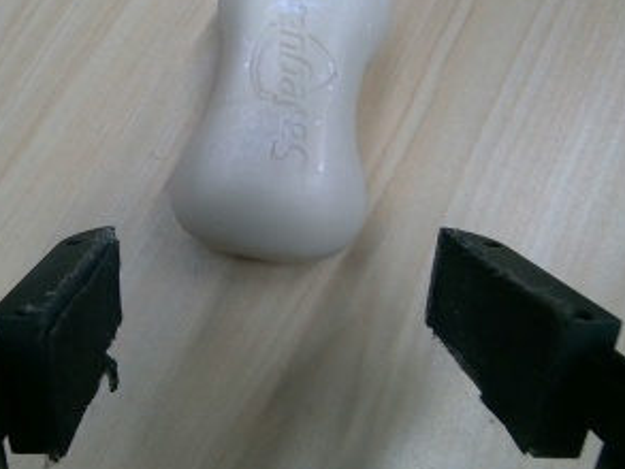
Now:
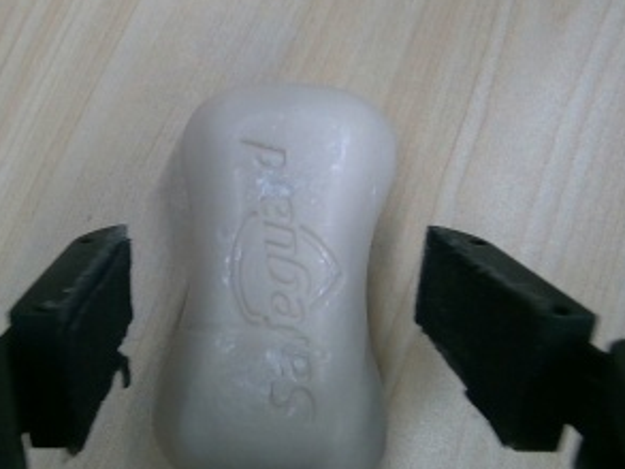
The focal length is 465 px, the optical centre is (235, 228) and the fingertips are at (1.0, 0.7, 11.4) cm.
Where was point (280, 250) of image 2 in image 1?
[291, 51]
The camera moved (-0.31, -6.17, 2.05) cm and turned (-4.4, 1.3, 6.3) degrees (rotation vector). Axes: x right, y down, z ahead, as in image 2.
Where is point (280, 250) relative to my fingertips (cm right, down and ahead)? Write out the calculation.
Match in image 1: (291, 51)
Lens distortion: small
Without the rotation = (291, 51) rotated by (4.4, -1.3, -6.3) degrees = (260, 5)
Disparity in y = 5 - 250 = -245 px
Pixels from centre = 5 - 228 = -223 px
Depth = (focal length · move down - pixels from centre · move ahead) / disparity = (465 · (-6.17) - (-223) · 2.05) / (-245) = (-2869.05 - (-457.15)) / (-245) = -2411.9 / (-245) = 9.8 cm
Right of the camera = (x - centre x) · depth / focal length = (280 - 235) · 9.8 / 465 = 0.9 cm
Down from the camera = (y - centre y) · depth / focal length = (250 - 228) · 9.8 / 465 = 0.5 cm
From the fingertips = (right, down, depth) - fingertips = (0.9, 0.5, 9.8) - (1.0, 0.7, 11.4) = (-0.1, -0.2, -1.6) cm
Would closing now pinch that exact spot? yes
